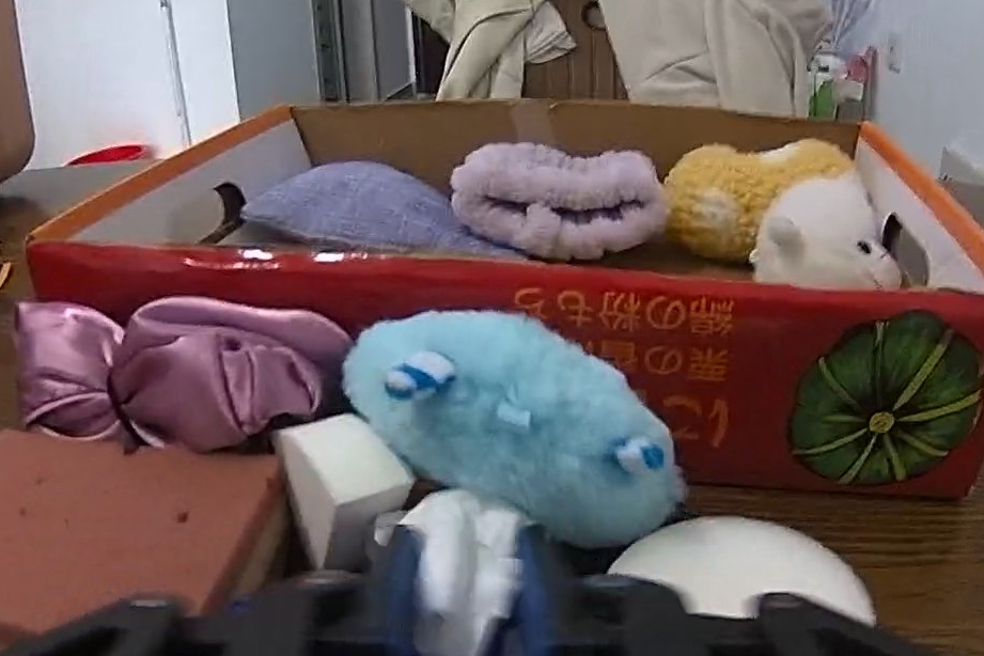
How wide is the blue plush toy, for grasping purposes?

0.036 m

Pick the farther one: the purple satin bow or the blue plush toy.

the purple satin bow

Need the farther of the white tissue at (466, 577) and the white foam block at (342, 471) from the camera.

the white foam block

